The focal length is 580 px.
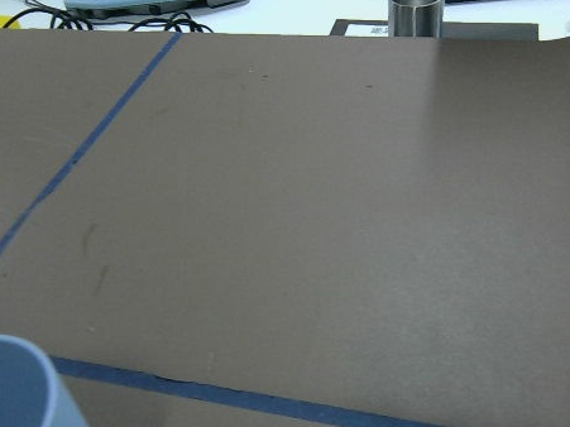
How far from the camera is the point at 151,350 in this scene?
0.348 m

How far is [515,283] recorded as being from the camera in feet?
1.141

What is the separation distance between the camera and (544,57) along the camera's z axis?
0.520 m

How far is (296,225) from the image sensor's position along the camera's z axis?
0.408 meters

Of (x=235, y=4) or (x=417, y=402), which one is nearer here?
(x=417, y=402)

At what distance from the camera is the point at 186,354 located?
342 millimetres

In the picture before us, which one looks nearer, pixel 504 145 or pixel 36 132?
pixel 504 145

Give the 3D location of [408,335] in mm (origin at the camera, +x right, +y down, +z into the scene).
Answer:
(71, 70, 331)

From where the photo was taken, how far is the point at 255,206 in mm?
428

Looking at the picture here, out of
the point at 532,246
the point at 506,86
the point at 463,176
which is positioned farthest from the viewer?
the point at 506,86

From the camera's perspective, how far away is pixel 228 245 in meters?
0.403

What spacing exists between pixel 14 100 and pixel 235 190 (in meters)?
0.281

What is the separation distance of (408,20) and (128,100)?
289 millimetres

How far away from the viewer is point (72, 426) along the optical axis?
0.728ft

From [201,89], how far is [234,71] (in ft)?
0.128

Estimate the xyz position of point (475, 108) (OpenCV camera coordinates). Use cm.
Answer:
(15.8, -8.7, 48.0)

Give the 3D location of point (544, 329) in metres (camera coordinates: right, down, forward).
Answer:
(0.146, 0.065, 0.322)

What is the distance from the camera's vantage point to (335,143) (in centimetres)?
46.9

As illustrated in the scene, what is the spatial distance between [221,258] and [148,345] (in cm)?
7.6

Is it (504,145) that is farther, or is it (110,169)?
(110,169)

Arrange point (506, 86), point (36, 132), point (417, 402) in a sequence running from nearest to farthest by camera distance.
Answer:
point (417, 402)
point (506, 86)
point (36, 132)

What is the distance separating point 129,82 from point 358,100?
228 mm

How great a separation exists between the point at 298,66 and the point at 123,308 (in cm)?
29.9
